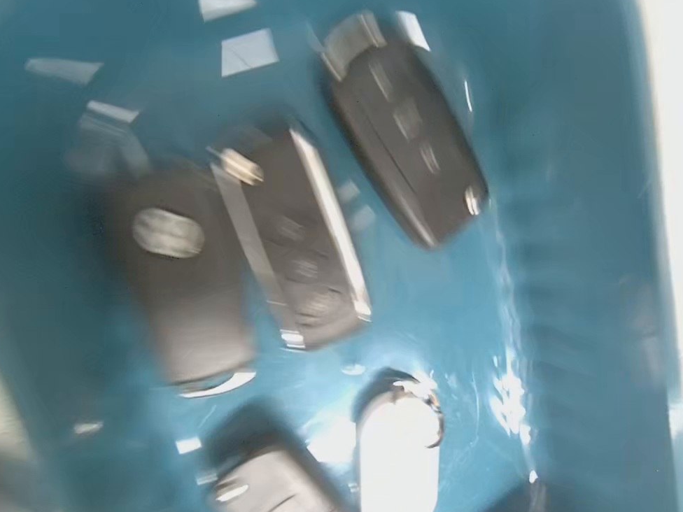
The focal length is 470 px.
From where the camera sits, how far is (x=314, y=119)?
6.15 inches

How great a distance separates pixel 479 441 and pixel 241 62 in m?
0.16

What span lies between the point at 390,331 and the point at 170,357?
76mm

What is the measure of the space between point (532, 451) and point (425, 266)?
9.4cm

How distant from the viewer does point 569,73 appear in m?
0.15

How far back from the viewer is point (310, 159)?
143mm

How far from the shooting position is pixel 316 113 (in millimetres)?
156

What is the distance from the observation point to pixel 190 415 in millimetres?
160

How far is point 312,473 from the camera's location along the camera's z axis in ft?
0.55

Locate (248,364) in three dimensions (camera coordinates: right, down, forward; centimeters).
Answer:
(-3.1, 3.5, 15.7)

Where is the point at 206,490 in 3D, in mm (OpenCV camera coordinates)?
(-48, 79, 164)

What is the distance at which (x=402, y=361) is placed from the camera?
0.17 m

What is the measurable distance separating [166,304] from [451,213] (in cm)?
9.5

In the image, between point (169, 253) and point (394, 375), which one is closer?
point (169, 253)

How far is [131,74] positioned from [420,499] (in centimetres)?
17.2

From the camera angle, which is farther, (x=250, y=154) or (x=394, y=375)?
(x=394, y=375)

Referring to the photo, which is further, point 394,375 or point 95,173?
point 394,375

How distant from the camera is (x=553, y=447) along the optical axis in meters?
0.19

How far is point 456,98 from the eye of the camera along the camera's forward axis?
0.551ft

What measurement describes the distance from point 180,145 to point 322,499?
124mm

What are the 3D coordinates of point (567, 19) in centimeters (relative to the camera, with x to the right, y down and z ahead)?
(7.0, -6.8, 14.9)
